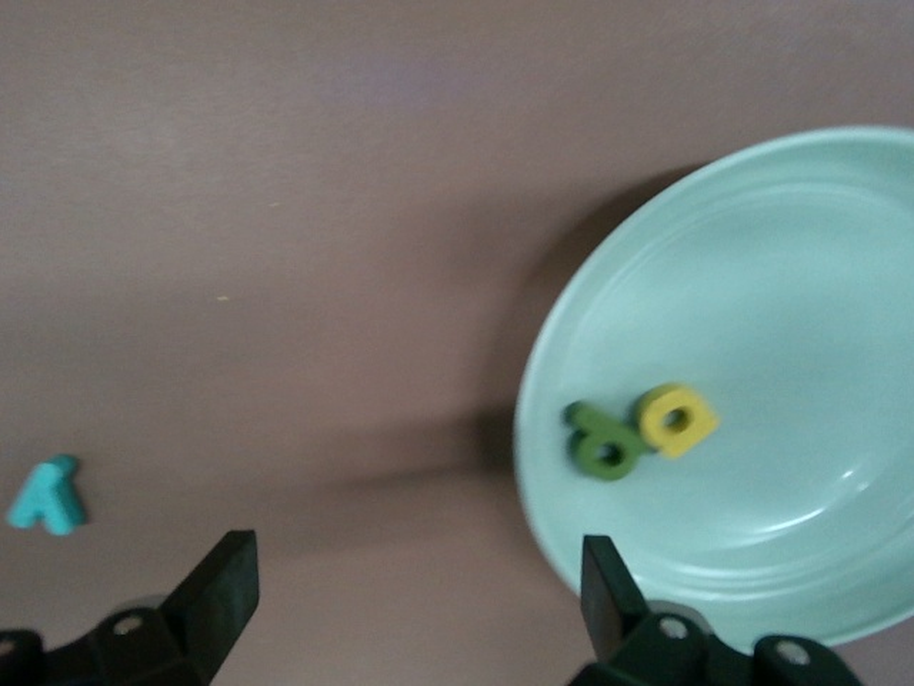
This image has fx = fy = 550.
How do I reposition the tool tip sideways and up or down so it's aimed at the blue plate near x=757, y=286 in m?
0.119 metres right, 0.076 metres up

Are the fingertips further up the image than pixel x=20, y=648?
yes

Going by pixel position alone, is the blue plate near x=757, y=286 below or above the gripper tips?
above

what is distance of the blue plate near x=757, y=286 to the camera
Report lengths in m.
0.199 metres

